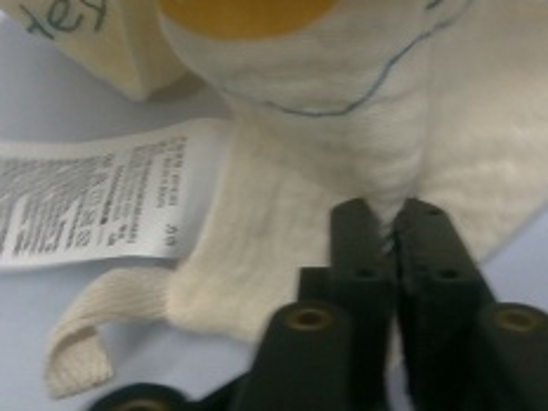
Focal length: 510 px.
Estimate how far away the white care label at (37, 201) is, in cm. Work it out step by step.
Physical span ≈ 2.8 cm
Edges: (35, 142), (41, 264)
Span in the image = sqrt((41 - 35)^2 + (264 - 142)^2) = 122 px
Distance from the camera = focal length * physical span / span in the image = 510 * 2.8 / 122 = 11.7 cm
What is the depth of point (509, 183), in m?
0.103
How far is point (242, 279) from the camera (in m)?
0.100
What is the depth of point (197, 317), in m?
0.098
